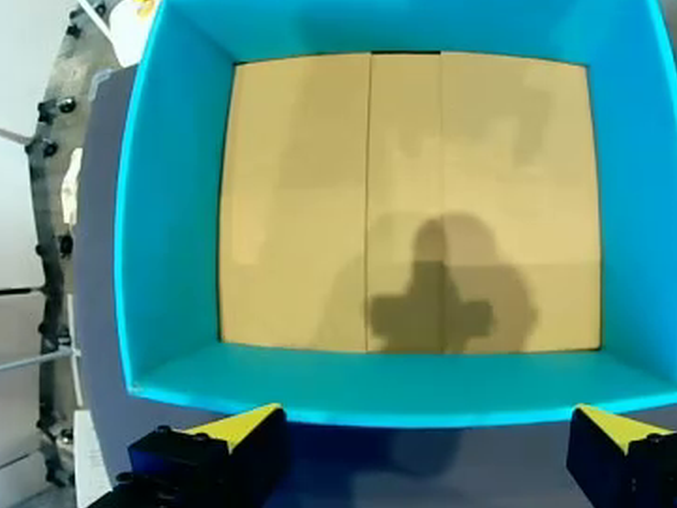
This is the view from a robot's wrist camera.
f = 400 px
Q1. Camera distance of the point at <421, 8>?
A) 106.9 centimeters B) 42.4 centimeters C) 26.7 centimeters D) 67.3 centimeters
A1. C

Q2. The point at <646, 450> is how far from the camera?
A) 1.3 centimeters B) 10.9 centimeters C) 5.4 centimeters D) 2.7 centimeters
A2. C

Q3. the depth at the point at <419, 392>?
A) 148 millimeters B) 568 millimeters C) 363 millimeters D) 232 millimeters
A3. D

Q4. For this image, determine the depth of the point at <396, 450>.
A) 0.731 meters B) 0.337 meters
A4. B

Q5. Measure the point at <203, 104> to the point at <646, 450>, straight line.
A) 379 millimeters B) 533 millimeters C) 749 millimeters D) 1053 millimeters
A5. A

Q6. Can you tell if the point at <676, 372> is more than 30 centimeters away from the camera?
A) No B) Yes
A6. A

